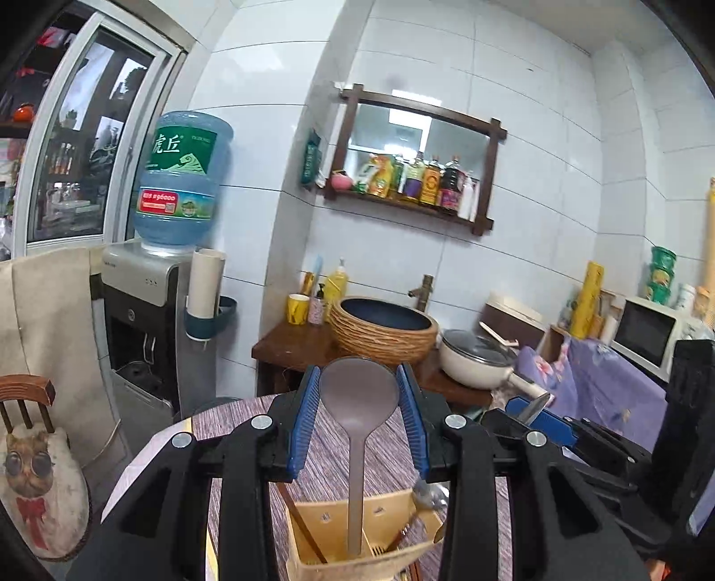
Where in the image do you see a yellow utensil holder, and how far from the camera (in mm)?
[312,509], 197 mm

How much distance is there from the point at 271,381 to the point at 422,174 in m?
0.98

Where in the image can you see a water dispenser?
(147, 313)

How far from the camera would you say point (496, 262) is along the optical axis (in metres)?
1.12

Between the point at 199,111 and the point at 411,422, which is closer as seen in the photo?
the point at 411,422

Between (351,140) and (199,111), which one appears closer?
(199,111)

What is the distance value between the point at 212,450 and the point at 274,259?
821mm

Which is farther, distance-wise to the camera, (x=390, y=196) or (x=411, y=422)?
(x=390, y=196)

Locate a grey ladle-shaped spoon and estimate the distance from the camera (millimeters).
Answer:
[358, 393], 111 millimeters

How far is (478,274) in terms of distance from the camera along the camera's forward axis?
1.14 m

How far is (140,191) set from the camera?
53.0 cm

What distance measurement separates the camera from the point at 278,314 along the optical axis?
99.9 centimetres

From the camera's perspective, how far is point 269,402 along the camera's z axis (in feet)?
1.80

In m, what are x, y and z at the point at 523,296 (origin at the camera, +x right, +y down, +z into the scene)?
(0.790, -0.018, 1.144)

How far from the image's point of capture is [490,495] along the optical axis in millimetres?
47

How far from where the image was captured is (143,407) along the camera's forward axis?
619 millimetres

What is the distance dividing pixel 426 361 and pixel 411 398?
2.981 ft

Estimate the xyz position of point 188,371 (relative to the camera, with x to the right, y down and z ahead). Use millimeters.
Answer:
(-515, 215, 696)

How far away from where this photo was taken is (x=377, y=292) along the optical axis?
1.19m

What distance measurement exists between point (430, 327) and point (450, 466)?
2.969ft

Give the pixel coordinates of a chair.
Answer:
[26, 393]
